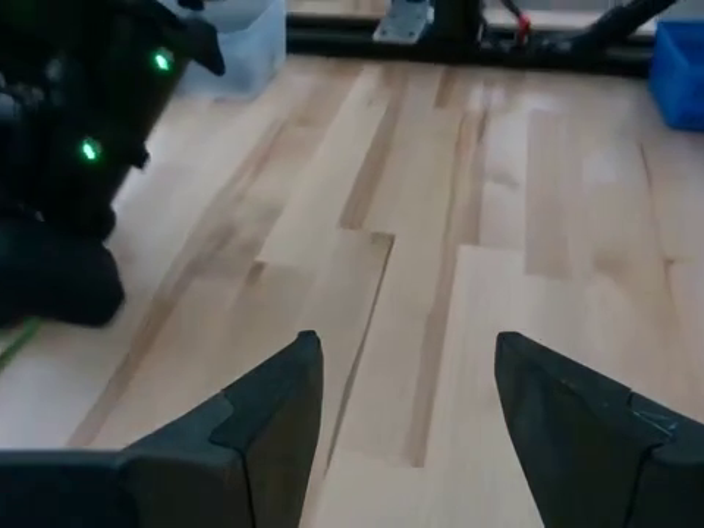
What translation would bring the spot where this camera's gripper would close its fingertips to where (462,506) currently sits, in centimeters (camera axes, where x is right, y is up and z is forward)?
(3.5, -8.7, 9.8)

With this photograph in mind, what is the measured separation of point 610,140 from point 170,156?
37.8 centimetres

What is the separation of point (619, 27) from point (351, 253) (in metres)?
0.362

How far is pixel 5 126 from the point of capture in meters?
0.219

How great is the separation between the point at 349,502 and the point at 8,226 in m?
0.201

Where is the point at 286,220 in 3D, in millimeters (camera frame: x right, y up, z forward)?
(-47, 31, 347)

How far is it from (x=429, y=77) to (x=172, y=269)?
1.086 ft

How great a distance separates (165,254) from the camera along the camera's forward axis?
331 millimetres

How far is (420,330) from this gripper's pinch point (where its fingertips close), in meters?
0.168

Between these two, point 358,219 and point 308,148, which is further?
point 308,148

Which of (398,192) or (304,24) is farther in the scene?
(304,24)

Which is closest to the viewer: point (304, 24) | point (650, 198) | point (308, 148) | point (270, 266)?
point (270, 266)

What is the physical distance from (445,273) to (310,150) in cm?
17.7

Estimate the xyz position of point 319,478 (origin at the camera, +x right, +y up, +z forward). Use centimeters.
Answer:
(-1.5, -10.0, 22.0)

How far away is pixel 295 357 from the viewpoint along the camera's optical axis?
92 millimetres

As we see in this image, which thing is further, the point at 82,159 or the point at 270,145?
the point at 270,145

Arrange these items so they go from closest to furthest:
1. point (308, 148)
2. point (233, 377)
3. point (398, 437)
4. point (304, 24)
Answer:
point (398, 437)
point (233, 377)
point (308, 148)
point (304, 24)

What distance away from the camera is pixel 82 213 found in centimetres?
25.2

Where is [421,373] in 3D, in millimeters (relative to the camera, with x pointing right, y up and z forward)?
(38, -59, 254)

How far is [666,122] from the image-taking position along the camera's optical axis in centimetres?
40.8

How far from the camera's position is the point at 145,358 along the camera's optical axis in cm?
27.1

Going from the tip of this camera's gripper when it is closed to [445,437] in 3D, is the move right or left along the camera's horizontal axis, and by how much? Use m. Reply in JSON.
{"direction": "right", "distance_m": 0.032}

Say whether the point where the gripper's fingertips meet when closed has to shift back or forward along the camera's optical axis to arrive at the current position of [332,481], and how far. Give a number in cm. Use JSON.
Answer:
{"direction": "forward", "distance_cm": 10.9}

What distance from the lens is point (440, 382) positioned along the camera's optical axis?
0.250 metres

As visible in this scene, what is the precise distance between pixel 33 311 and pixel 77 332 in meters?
0.093

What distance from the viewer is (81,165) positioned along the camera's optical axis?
0.240 meters

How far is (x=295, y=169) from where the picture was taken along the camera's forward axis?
1.288ft
